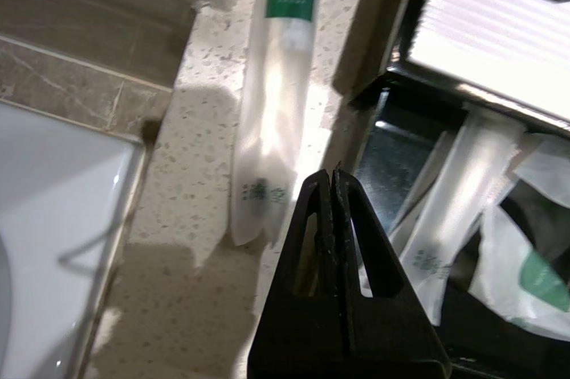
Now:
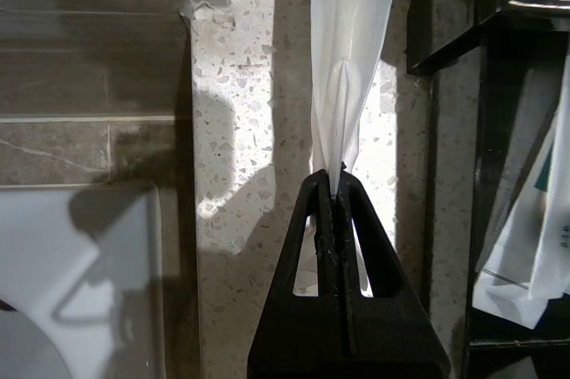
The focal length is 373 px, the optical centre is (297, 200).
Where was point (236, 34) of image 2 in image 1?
[227, 34]
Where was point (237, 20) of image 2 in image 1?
[231, 23]
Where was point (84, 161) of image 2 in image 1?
[91, 105]
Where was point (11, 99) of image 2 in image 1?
[48, 34]
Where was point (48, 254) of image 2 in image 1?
[32, 172]
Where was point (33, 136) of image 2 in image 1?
[56, 71]
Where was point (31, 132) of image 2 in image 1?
[55, 66]
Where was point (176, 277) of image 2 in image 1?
hidden
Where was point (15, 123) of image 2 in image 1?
[44, 54]
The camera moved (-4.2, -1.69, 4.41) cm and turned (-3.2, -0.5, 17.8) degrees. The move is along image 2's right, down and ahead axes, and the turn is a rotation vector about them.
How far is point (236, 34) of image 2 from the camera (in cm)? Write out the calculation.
Same point in image 1: (227, 34)
Lens distortion: small
Corrected for the turn = (227, 34) rotated by (3.2, 0.5, -17.8) degrees = (177, 39)
Disparity in x = 177 - 236 = -59 px
Pixels from centre = 177 - 297 = -120 px
Depth = (focal length · move right - pixels from centre · move ahead) / disparity = (373 · (-4.2) - (-120) · 4.41) / (-59) = (-1566.6 - (-529.2)) / (-59) = -1037.4 / (-59) = 17.6 cm
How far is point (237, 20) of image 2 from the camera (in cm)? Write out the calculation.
Same point in image 1: (231, 23)
Lens distortion: small
Corrected for the turn = (231, 23) rotated by (3.2, 0.5, -17.8) degrees = (177, 27)
Disparity in x = 177 - 237 = -60 px
Pixels from centre = 177 - 297 = -120 px
Depth = (focal length · move right - pixels from centre · move ahead) / disparity = (373 · (-4.2) - (-120) · 4.41) / (-60) = (-1566.6 - (-529.2)) / (-60) = -1037.4 / (-60) = 17.3 cm
